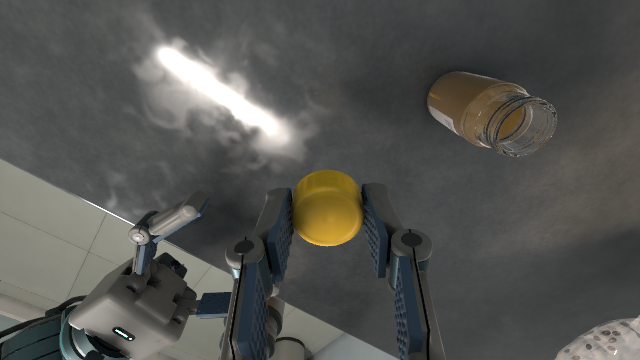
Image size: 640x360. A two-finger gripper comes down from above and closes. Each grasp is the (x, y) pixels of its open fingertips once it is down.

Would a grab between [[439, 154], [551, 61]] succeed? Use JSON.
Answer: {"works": true}

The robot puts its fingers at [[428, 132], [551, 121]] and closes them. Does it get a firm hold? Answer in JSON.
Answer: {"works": true}

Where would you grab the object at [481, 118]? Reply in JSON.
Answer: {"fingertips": [[461, 156], [525, 66]]}

